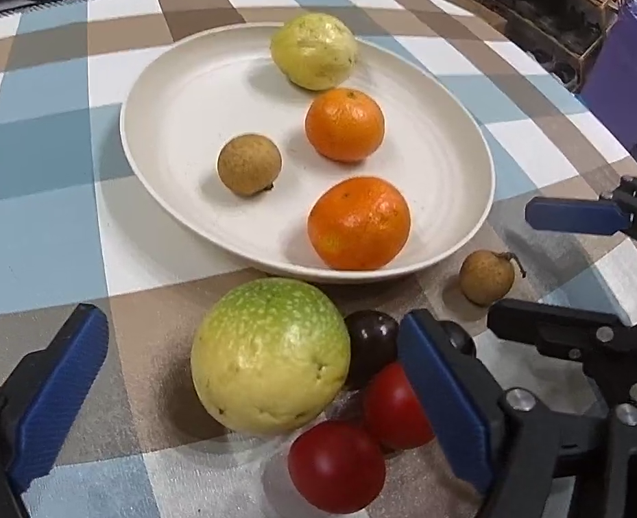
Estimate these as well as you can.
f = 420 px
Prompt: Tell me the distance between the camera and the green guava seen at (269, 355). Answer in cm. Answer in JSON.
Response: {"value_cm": 11.2}

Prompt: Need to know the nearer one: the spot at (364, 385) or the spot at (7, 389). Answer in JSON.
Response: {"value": "spot at (7, 389)"}

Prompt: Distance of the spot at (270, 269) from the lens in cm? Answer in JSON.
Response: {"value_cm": 15.9}

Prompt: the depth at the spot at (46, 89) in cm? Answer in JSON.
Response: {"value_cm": 21.8}

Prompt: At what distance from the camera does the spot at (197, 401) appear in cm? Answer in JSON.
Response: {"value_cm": 14.6}

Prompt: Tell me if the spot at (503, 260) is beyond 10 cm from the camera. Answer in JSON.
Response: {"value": true}

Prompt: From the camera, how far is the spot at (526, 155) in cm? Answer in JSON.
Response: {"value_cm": 29.0}

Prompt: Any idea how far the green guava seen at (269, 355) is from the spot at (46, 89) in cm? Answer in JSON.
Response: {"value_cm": 23.7}

